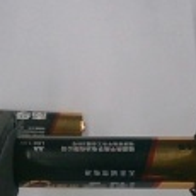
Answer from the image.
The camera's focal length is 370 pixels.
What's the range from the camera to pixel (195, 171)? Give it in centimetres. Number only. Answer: 8.6
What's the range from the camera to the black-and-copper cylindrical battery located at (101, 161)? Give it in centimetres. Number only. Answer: 8.4
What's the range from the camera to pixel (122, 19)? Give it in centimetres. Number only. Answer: 20.8
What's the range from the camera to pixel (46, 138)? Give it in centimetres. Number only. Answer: 8.6
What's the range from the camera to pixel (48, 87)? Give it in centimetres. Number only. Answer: 18.9
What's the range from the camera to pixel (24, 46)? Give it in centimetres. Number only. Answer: 19.5
